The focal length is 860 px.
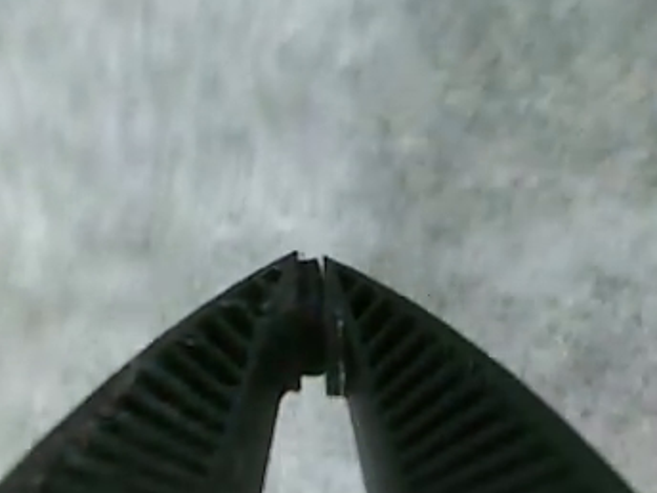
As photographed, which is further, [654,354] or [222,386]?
[654,354]

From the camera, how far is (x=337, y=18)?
0.107 metres

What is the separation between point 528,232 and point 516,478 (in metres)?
0.046

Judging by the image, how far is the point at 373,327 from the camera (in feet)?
0.394

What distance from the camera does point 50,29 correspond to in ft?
0.375

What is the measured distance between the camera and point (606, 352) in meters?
0.145

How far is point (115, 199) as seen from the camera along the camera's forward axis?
5.29 inches

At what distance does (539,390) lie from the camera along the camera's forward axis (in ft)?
0.506

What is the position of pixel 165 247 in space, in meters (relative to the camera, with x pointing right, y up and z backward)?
(-0.026, 0.000, -0.140)

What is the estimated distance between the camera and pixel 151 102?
12.0cm

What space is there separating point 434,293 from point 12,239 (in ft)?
0.224

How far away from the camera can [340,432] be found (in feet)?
0.558

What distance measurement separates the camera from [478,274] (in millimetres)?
135

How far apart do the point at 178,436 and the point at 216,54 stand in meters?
0.048

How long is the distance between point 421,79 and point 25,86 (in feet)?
0.180

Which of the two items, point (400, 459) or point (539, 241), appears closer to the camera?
point (400, 459)

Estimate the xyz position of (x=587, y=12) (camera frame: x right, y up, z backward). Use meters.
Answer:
(0.032, 0.028, -0.102)

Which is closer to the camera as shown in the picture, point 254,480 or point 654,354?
point 254,480

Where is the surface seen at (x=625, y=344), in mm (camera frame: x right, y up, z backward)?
(49, -16, -143)

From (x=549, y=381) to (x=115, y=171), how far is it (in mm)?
81

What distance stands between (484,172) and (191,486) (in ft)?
0.190
